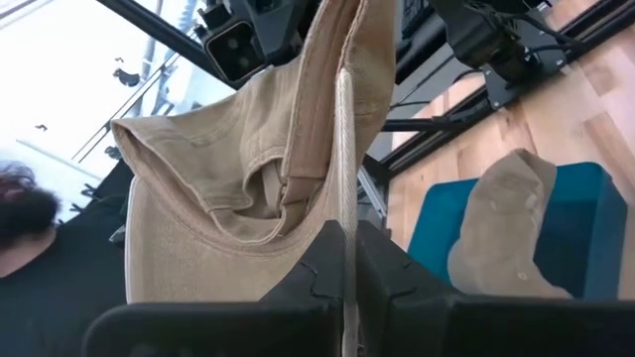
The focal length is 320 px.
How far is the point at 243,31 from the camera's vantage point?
0.892 ft

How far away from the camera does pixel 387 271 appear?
0.069 metres

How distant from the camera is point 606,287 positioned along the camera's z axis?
12.26 inches

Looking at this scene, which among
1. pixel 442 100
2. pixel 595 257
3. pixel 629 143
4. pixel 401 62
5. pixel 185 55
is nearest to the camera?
pixel 595 257

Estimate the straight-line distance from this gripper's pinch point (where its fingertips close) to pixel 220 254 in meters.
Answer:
0.106

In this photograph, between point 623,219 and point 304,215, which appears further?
point 623,219

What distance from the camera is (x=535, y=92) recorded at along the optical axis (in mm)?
554

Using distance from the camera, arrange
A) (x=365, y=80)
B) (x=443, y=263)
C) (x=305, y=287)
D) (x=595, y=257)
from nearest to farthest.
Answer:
(x=305, y=287) → (x=365, y=80) → (x=595, y=257) → (x=443, y=263)

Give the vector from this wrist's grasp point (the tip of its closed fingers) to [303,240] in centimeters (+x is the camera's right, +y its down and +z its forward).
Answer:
(-1.7, 1.3, 5.9)

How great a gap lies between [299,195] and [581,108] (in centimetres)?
50.9

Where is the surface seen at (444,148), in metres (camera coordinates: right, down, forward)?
(0.282, -0.072, 0.698)

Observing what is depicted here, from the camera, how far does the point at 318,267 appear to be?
7.0 cm

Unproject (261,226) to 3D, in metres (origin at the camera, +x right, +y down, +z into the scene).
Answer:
(-0.031, 0.026, 0.187)

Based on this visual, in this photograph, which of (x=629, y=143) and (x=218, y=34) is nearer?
(x=218, y=34)

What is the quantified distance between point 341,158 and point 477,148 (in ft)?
1.919

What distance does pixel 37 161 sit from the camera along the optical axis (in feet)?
8.437

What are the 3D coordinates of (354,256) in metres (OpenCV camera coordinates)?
(0.011, 0.021, 0.089)

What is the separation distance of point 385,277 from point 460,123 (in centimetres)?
67.0

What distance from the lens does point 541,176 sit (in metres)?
0.329

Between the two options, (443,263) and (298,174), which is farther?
(443,263)

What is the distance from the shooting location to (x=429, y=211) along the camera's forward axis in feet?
1.787

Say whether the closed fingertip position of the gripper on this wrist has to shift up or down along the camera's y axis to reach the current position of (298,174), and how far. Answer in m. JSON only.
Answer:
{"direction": "up", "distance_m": 0.022}

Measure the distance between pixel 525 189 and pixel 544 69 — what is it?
0.324 metres

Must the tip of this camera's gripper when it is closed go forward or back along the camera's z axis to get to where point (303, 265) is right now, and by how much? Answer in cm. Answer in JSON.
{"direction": "back", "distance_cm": 3.8}

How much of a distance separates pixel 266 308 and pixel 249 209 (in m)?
0.163

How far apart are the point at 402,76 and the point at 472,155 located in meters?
0.506

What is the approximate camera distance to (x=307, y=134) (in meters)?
0.155
